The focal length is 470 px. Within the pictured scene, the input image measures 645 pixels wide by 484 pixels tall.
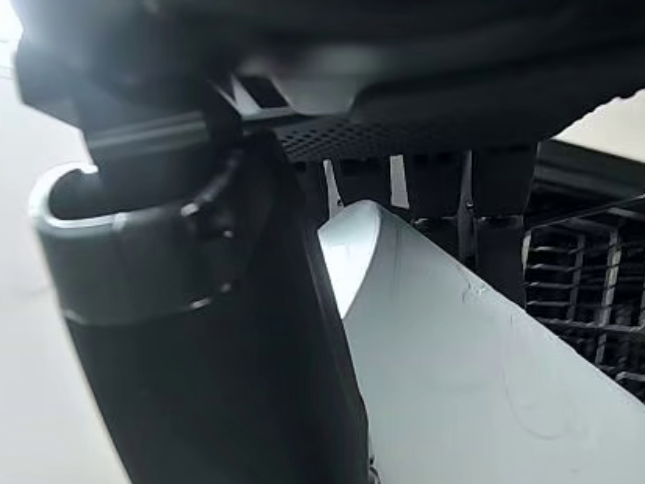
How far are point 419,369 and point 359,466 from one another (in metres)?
0.023

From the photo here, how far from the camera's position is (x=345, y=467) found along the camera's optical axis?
0.212 feet

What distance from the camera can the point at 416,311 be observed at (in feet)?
0.286

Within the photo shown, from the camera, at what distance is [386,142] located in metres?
0.095

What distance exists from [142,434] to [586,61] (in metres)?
0.066

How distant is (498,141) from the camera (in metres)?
0.085

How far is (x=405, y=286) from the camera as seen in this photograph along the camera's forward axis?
89mm

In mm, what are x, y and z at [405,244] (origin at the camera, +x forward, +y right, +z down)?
(95, 17, 0)

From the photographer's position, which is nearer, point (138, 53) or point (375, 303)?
point (138, 53)

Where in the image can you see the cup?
(506, 437)

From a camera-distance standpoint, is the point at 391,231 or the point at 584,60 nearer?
the point at 584,60

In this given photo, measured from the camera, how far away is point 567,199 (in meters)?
0.376

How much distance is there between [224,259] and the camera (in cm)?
5.5

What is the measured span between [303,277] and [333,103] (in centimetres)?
2.2

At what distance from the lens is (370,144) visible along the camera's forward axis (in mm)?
98

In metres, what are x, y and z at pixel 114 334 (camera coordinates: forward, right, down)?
(0.056, -0.023, 0.011)

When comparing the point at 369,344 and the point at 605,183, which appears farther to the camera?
the point at 605,183
